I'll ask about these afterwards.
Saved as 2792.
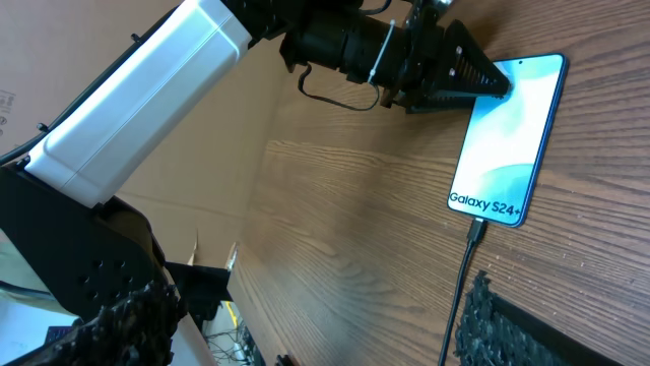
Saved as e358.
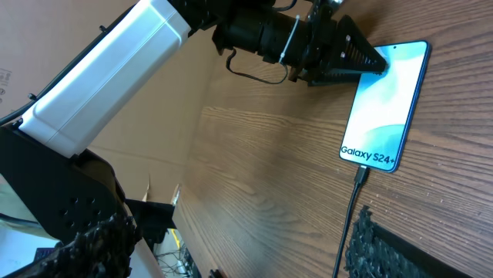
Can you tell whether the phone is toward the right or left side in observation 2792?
right

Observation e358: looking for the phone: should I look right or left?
right

